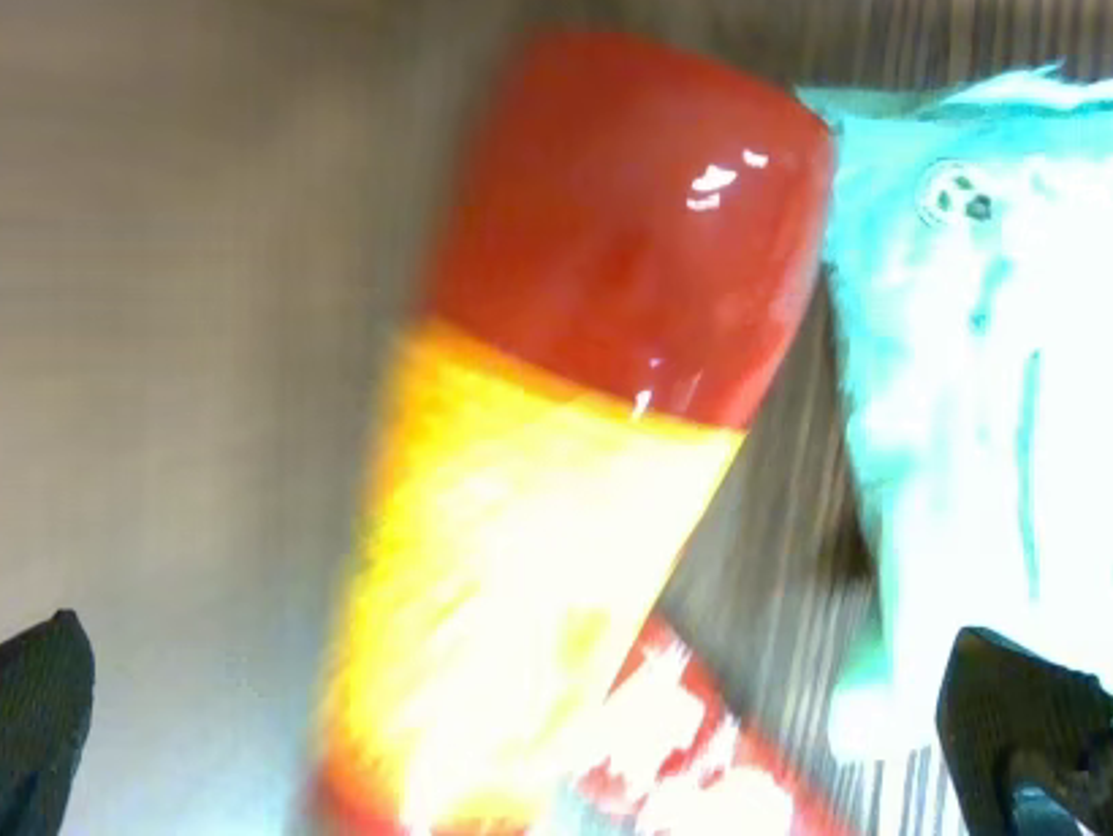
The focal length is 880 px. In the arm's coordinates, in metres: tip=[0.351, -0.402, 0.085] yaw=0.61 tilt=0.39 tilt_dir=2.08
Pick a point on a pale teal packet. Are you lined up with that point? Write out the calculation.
Pale teal packet: pixel (1041, 324)
Spot straight below the gripper: (499, 500)
Error right in the picture ≈ 0.095 m
Error up in the picture ≈ 0.036 m
Picture right, in the arm's axes = (cos(yaw), sin(yaw)) = (cos(0.61), sin(0.61)) = (0.820, 0.573)
Picture up, in the arm's axes = (-sin(yaw), cos(yaw)) = (-0.573, 0.820)
Move = error right × picture right + error up × picture up = 0.095 × (0.820, 0.573) + 0.036 × (-0.573, 0.820) = (0.057, 0.084) m
New position = tip + move = (0.351, -0.402) + (0.057, 0.084) = (0.408, -0.318) m
Distance to move = √(0.057² + 0.084²) = 0.102 m
Lined up (within 0.02 m)? 0.102 ≥ 0.02, so no
